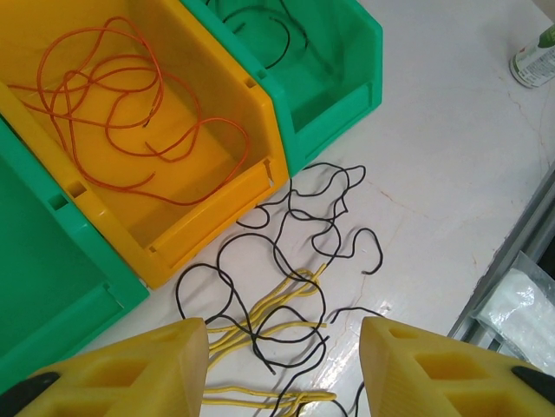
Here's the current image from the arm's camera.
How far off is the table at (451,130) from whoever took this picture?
Approx. 14.1 in.

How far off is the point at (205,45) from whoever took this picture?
Approx. 8.2 in.

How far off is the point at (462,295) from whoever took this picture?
Approx. 11.8 in.

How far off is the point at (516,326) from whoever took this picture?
Approx. 11.8 in.

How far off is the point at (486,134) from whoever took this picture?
Approx. 14.7 in.

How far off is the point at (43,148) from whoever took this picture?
Approx. 6.4 in.

